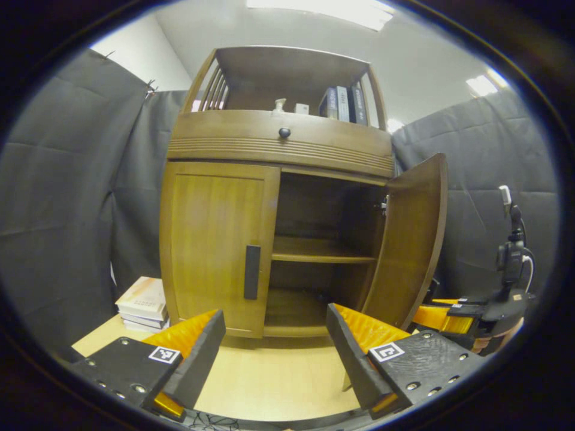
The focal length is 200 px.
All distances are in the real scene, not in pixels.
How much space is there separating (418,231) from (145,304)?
31.40 inches

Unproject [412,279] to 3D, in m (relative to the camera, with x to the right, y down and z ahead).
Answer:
(0.238, 0.133, 0.284)

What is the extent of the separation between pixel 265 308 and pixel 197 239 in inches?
10.65

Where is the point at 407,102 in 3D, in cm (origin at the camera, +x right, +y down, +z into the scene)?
(109.9, -114.2, 115.6)

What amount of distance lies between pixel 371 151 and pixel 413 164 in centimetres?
94.4

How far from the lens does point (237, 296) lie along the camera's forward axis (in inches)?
17.59

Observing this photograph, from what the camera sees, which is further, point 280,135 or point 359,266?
point 359,266

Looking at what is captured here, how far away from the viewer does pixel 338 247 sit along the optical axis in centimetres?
60.9

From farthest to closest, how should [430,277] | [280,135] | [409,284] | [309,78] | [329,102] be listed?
[309,78], [329,102], [280,135], [409,284], [430,277]

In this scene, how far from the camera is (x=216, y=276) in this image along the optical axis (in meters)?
0.436

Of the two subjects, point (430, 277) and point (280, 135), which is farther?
point (280, 135)

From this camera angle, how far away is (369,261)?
1.543ft

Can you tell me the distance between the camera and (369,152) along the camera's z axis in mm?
432

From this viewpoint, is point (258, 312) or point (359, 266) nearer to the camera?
point (258, 312)

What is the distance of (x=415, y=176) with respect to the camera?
0.313 meters

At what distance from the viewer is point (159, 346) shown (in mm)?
65

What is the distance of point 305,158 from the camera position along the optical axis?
42.9cm

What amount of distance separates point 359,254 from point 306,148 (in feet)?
1.163

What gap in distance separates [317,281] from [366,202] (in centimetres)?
49.8

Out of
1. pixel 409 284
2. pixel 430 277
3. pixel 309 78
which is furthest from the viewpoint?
pixel 309 78

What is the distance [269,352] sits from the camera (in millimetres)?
480

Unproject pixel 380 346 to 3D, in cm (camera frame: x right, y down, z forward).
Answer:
(5.1, 7.7, 6.8)

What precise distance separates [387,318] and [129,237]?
116.9cm
